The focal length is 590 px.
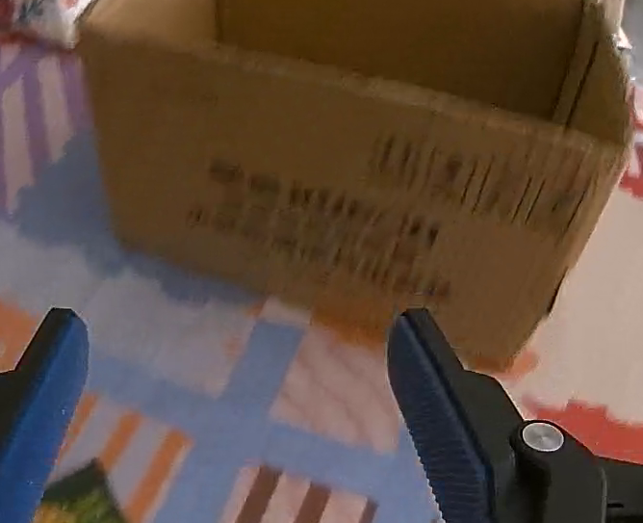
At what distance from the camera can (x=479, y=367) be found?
0.999ft

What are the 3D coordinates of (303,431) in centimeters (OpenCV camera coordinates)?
(-0.7, 8.0, 27.3)

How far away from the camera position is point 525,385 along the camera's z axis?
0.976 feet

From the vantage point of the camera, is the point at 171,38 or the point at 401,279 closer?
the point at 401,279

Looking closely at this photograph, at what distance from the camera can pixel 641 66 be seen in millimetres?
2126

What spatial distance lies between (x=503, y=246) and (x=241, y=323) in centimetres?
14.3

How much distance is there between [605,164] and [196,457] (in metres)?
0.208

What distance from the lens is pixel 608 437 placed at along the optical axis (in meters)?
0.277

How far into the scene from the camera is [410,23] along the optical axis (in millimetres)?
323

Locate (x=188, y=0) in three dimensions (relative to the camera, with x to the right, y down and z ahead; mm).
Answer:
(-75, -150, 313)

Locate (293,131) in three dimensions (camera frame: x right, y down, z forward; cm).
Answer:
(-1.1, -5.0, 22.5)

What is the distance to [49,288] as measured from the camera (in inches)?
12.17

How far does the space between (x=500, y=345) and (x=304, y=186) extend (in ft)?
0.415

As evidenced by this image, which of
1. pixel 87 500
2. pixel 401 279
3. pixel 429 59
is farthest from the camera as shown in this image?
pixel 429 59

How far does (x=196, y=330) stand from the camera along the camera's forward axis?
304 millimetres

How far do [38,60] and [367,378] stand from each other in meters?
0.399

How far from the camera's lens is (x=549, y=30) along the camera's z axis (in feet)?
0.976

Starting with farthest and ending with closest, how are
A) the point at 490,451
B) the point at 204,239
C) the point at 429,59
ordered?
the point at 429,59, the point at 204,239, the point at 490,451

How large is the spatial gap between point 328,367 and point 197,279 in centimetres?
8.9

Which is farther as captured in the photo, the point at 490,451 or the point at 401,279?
the point at 401,279

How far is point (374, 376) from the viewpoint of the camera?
297mm

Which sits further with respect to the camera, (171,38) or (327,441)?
(171,38)

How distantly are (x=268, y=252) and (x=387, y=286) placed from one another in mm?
60
